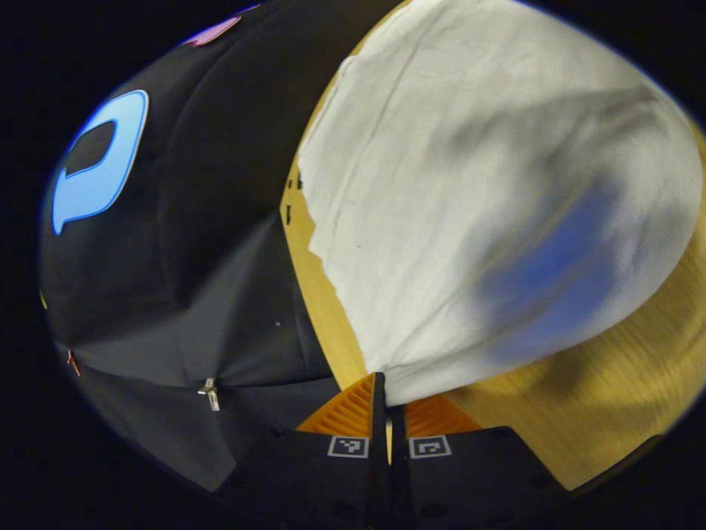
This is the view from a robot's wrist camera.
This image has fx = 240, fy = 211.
1. Taking depth into account, what's the distance between the surface at x=346, y=366 and the surface at x=273, y=133? [cm] Format: JSON
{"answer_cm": 46.2}
2. How far does the surface at x=239, y=247 lie from the point of view of this shot? [cm] Format: JSON
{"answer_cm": 51.0}
3. What depth would a depth sensor at the camera report for the surface at x=256, y=238? [cm] Format: JSON
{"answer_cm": 52.5}
